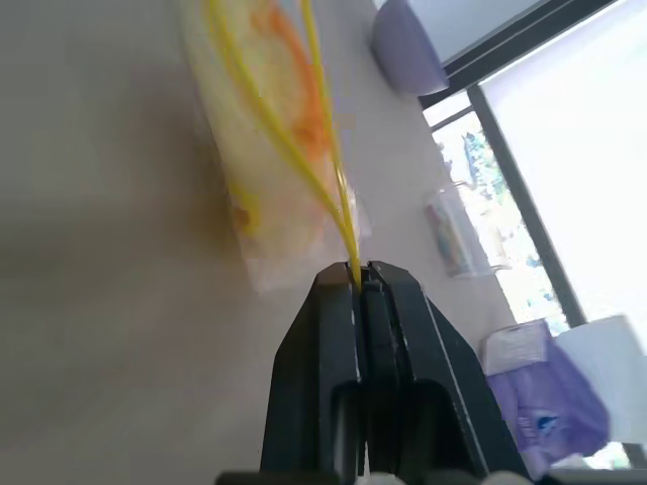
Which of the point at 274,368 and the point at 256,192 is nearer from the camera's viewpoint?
the point at 274,368

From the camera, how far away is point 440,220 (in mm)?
426

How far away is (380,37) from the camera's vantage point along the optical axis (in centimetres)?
48.0

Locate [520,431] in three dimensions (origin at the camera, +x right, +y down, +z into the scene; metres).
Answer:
(0.175, 0.164, 0.344)

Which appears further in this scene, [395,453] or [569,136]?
[569,136]

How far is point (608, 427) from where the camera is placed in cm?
34.2

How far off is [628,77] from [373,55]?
0.534 metres

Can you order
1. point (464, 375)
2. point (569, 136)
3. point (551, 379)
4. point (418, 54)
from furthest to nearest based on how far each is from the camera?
1. point (569, 136)
2. point (418, 54)
3. point (551, 379)
4. point (464, 375)

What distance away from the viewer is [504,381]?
1.128 feet

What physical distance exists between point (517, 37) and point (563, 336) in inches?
25.43

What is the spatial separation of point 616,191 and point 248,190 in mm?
817

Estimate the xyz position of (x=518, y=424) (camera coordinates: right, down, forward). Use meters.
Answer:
(0.173, 0.158, 0.343)

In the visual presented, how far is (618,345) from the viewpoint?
34.4 centimetres

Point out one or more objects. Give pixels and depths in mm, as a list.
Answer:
- purple bowl (405, 46): 457 mm

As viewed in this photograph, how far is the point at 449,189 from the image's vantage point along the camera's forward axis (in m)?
0.433

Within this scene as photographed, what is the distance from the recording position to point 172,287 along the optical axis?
138 millimetres

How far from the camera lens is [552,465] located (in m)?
0.350

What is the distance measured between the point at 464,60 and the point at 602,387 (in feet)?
2.138
